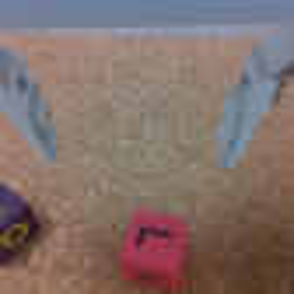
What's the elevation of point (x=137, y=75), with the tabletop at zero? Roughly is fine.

0.00 m

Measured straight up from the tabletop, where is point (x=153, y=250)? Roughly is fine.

0.03 m

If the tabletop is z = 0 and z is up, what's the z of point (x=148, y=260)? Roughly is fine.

0.03 m

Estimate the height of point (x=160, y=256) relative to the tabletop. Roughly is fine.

0.03 m

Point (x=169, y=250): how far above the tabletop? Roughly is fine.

0.03 m

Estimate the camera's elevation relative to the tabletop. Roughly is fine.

0.24 m

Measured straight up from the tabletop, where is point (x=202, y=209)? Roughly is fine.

0.00 m

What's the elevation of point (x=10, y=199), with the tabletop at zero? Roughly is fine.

0.04 m

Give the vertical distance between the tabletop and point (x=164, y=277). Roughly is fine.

0.02 m

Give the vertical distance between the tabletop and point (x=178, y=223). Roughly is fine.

0.03 m

